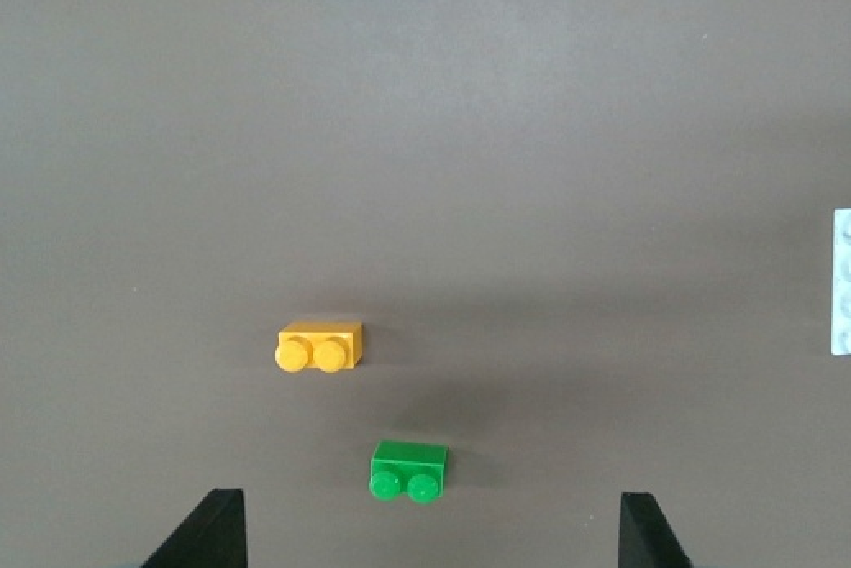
Which answer, left or right, is the mistaken side of the gripper where the yellow block at (322, 348) sits in the camera view? right
If the photo were read like a map with north at the top, which of the yellow block at (322, 348) or the green brick at (409, 470) would be further south? the green brick
